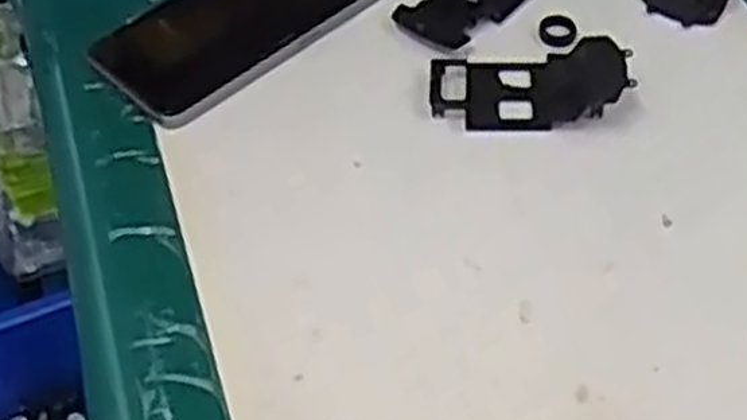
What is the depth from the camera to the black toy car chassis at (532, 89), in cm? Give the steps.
Edge pixels: (430, 111), (636, 81)
Actual span parallel to the image plane ~ 10.3 cm
Span in pixels = sqrt((636 - 430)**2 + (111 - 81)**2) = 208 px
Focal length ~ 1050 px
Distance from the camera = focal length * actual span / span in pixels = 1050 * 10.3 / 208 = 52.0 cm
